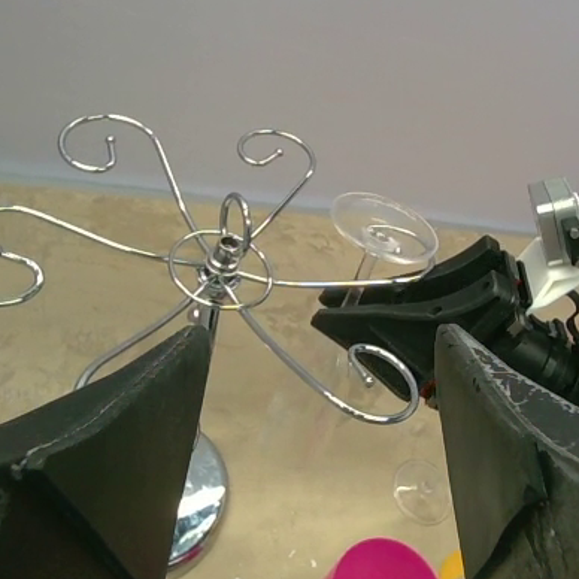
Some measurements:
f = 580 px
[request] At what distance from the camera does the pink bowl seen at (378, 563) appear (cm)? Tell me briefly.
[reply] Roughly 41.3 cm.
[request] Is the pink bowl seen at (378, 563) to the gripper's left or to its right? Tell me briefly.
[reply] Right!
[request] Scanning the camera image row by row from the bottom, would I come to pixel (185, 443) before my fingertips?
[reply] Yes.
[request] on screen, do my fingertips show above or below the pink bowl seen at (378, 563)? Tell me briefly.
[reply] In the photo, the fingertips are above the pink bowl seen at (378, 563).
